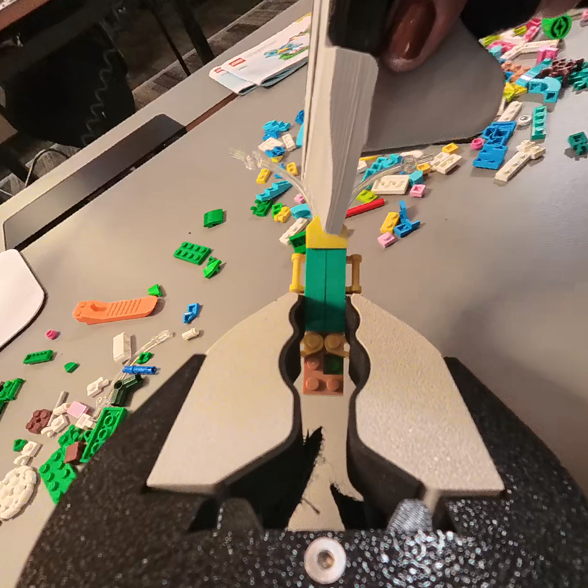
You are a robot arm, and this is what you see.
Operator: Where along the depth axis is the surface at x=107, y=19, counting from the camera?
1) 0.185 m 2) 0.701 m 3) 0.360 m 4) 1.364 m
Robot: 4
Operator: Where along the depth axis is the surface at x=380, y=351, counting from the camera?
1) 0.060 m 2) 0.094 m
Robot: 2
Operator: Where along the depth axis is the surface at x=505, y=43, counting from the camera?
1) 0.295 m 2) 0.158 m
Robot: 1
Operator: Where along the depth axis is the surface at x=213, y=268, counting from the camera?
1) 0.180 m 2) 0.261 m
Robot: 2
